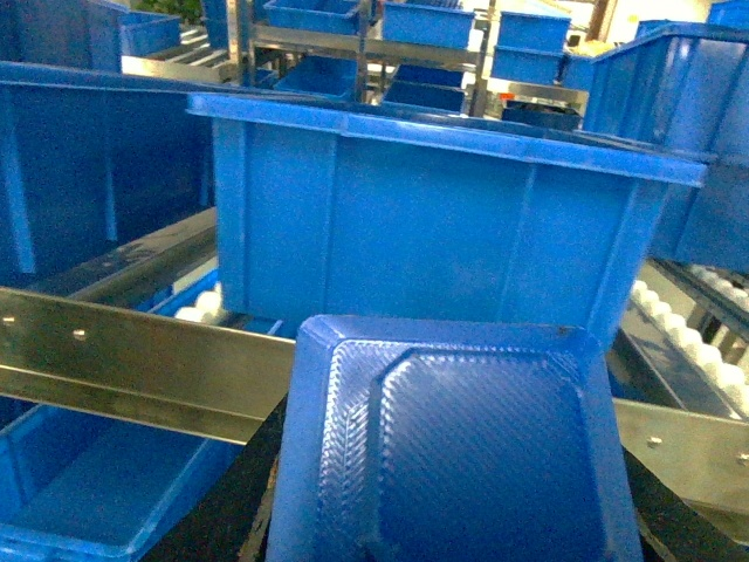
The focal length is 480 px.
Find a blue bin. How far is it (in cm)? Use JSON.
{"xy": [425, 426], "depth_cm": 6.3}
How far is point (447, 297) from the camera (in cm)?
34.9
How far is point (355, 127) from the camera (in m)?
0.297
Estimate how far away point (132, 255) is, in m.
0.453
